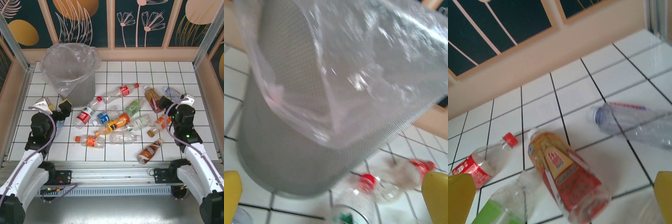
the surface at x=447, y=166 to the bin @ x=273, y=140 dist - 62.4 cm
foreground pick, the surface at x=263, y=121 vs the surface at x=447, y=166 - The surface at x=263, y=121
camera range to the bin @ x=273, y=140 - 22.2 cm
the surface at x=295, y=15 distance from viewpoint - 11.4 cm
